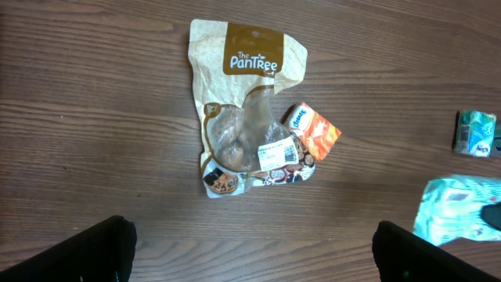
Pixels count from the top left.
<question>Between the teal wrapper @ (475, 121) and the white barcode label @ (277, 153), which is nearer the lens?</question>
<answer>The white barcode label is closest.</answer>
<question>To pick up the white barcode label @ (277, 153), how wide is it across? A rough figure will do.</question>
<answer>I'd estimate 3 cm.</answer>
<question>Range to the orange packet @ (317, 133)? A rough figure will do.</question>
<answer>Somewhere near 35 cm.</answer>
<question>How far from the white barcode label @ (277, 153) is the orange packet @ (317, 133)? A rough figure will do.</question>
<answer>Around 8 cm, point to point.</answer>
